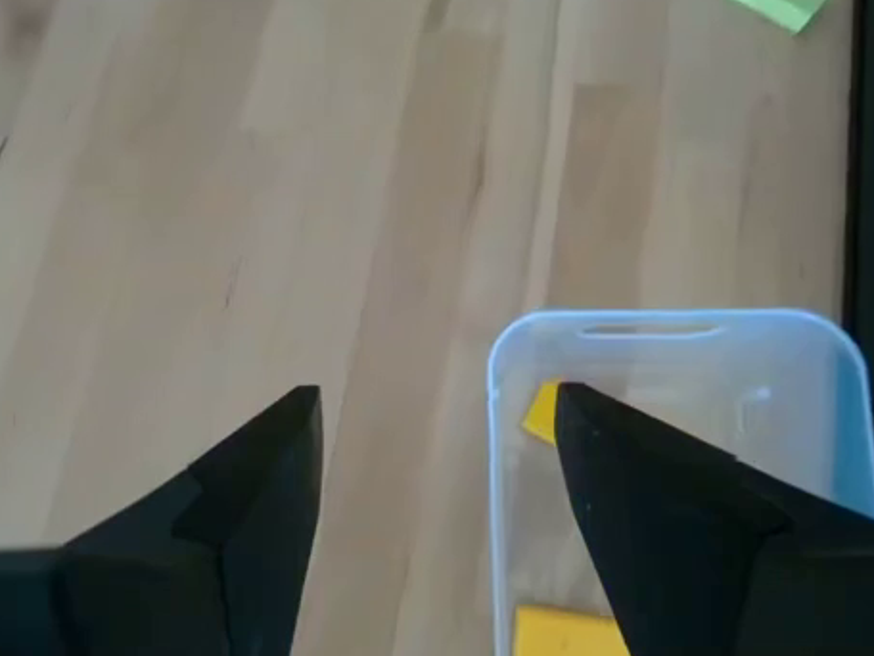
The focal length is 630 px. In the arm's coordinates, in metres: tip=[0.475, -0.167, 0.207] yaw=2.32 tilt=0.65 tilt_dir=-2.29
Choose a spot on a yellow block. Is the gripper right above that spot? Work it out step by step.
Yellow block: at (558, 630)
Where the gripper would land: (435, 476)
Offset right in the picture ≈ 0.053 m
Offset up in the picture ≈ -0.067 m
Picture right, in the arm's axes = (cos(yaw), sin(yaw)) = (cos(2.32), sin(2.32)) = (-0.681, 0.732)
Picture up, in the arm's axes = (-sin(yaw), cos(yaw)) = (-0.732, -0.681)
Move = offset right * picture right + offset up * picture up = 0.053 * (-0.681, 0.732) + (-0.067) * (-0.732, -0.681) = (0.013, 0.084) m
New position = tip + move = (0.475, -0.167) + (0.013, 0.084) = (0.488, -0.083) m
Distance to move = sqrt(0.013^2 + 0.084^2) = 0.085 m
Lined up (within 0.02 m)? 0.085 >= 0.02, so no
